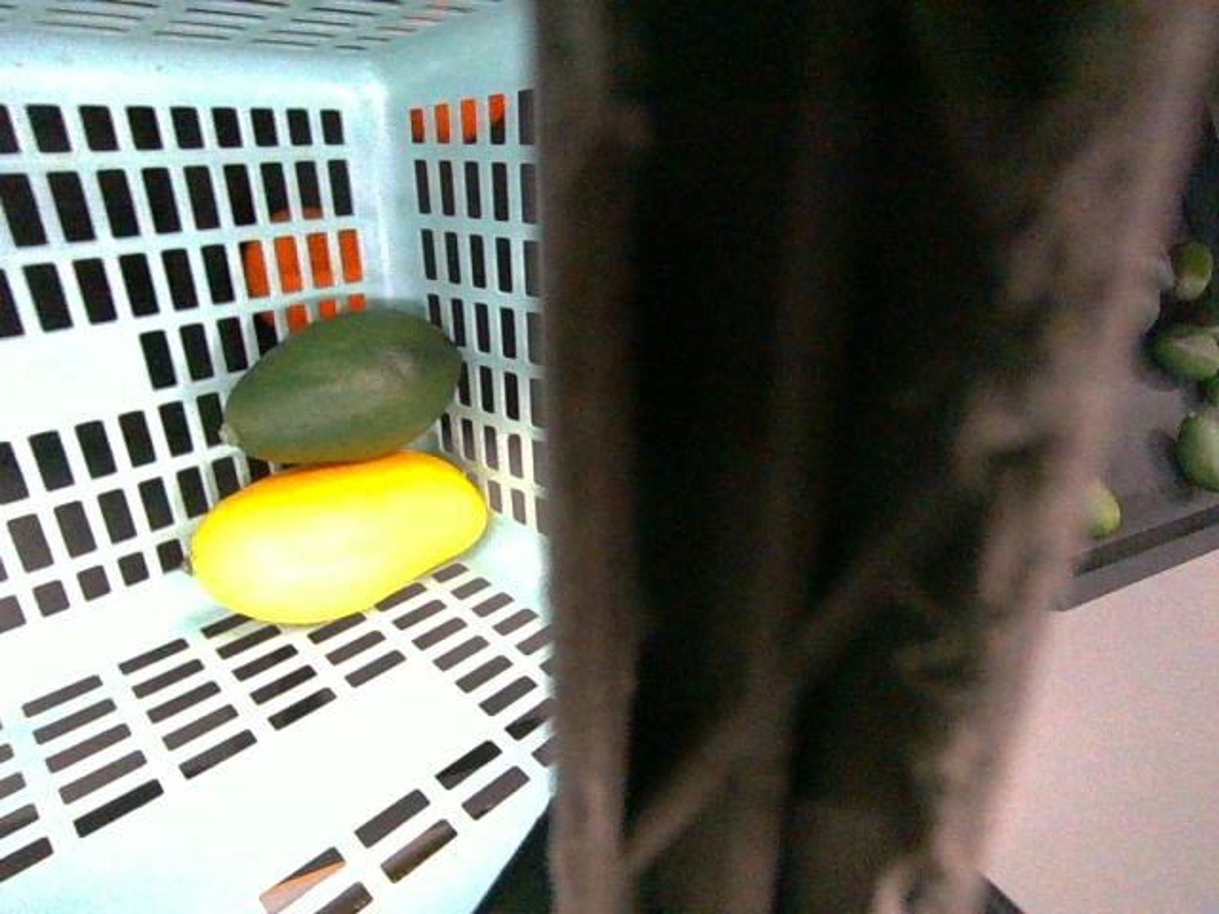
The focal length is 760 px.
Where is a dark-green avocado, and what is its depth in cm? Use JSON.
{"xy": [341, 387], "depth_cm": 26.9}
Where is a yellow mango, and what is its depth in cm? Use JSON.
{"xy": [334, 537], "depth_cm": 27.8}
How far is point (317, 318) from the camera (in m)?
0.291
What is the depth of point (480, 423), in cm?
33.9
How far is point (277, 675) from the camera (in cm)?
27.6
